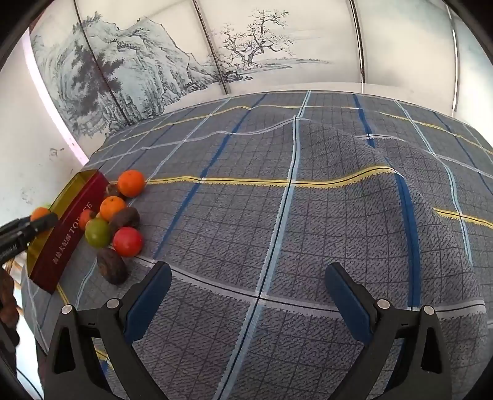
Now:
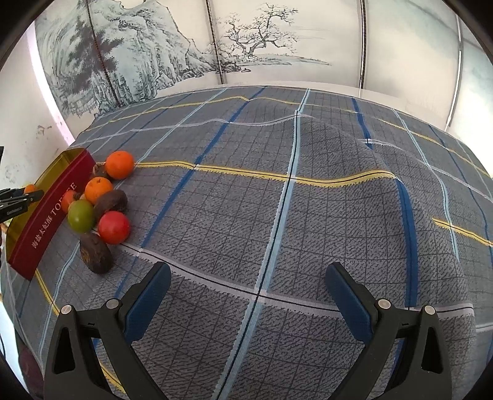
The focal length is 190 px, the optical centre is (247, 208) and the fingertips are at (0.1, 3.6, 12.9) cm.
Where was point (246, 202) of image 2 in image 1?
[248, 210]
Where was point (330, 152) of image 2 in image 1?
[329, 152]
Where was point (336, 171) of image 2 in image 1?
[335, 172]
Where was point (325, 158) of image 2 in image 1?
[324, 159]
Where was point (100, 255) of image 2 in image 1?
[115, 267]
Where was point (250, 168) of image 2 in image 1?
[252, 176]
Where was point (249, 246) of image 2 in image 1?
[251, 252]
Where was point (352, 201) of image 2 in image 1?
[352, 200]
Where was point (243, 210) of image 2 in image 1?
[245, 217]
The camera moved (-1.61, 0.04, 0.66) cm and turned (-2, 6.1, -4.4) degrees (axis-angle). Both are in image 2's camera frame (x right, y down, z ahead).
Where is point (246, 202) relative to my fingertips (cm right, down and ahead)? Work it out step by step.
In image 1: (248, 210)
Lens distortion: small
Without the rotation = (248, 210) rotated by (2, -6.1, 4.4) degrees = (228, 203)
Shift in x = 228 - 246 = -18 px
Pixels from centre = 228 - 247 = -19 px
Depth = (focal length * move right - pixels from centre * move ahead) / shift = (190 * (-1.61) - (-19) * 0.66) / (-18) = (-305.9 - (-12.54)) / (-18) = -293.36 / (-18) = 16.3 cm
Right of the camera = (x - centre x) * depth / focal length = (246 - 247) * 16.3 / 190 = -0.1 cm
Down from the camera = (y - centre y) * depth / focal length = (202 - 208) * 16.3 / 190 = -0.5 cm
Offset = (right, down, depth) - fingertips = (-0.1, -0.5, 16.3) - (0.1, 3.6, 12.9) = (-0.2, -4.1, 3.4) cm
Between the fingers? no
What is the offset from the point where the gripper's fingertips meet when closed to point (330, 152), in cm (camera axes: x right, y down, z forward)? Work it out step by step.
In image 1: (329, 152)
Lens distortion: noticeable, but triangulation still works here
Without the rotation = (329, 152) rotated by (2, -6.1, 4.4) degrees = (311, 153)
Shift in x = 311 - 330 = -19 px
Pixels from centre = 311 - 247 = 64 px
Depth = (focal length * move right - pixels from centre * move ahead) / shift = (190 * (-1.61) - 64 * 0.66) / (-19) = (-305.9 - 42.24) / (-19) = -348.14 / (-19) = 18.3 cm
Right of the camera ~ 8.9 cm
Down from the camera ~ -6.0 cm
Offset = (right, down, depth) - fingertips = (8.9, -6.0, 18.3) - (0.1, 3.6, 12.9) = (8.8, -9.6, 5.4) cm
Between the fingers? no
